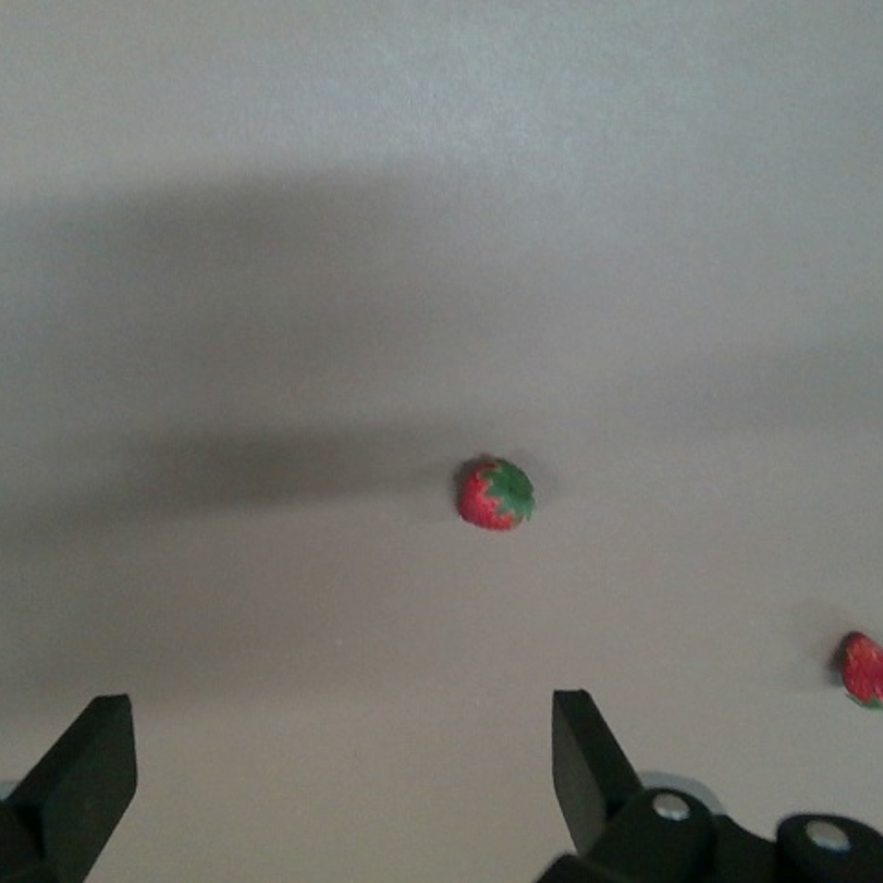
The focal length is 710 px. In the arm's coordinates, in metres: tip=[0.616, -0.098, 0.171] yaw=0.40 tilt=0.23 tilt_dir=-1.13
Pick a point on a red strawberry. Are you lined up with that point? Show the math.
Red strawberry: at (493, 501)
Where the gripper would land: (359, 439)
Offset right in the picture ≈ 0.061 m
Offset up in the picture ≈ -0.025 m
Picture right, in the arm's axes = (cos(yaw), sin(yaw)) = (cos(0.40), sin(0.40)) = (0.921, 0.389)
Picture up, in the arm's axes = (-sin(yaw), cos(yaw)) = (-0.389, 0.921)
Move = offset right × picture right + offset up × picture up = 0.061 × (0.921, 0.389) + (-0.025) × (-0.389, 0.921) = (0.066, 0.001) m
Target = tip + move = (0.616, -0.098) + (0.066, 0.001) = (0.682, -0.097) m
Distance to move = √(0.066² + 0.001²) = 0.066 m
Lined up (within 0.02 m)? 0.066 ≥ 0.02, so no
